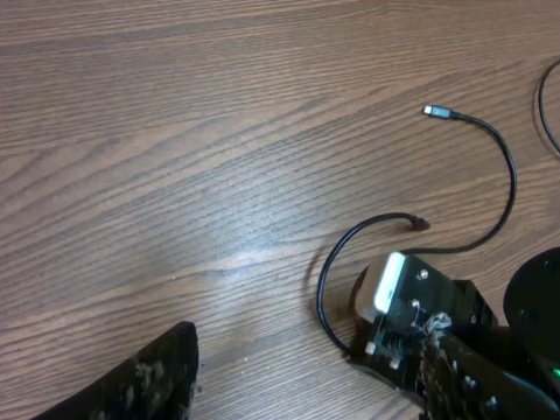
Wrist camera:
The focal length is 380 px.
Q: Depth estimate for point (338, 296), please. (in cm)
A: That's 33.5 centimeters.
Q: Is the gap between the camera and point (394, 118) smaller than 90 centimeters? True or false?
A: True.
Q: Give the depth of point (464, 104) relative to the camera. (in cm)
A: Around 39.9 centimeters.
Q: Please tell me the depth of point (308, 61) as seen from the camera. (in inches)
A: It's about 14.6 inches away.
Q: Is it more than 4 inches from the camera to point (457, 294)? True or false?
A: True.
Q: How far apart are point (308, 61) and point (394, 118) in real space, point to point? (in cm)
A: I'd say 10.4 centimeters.
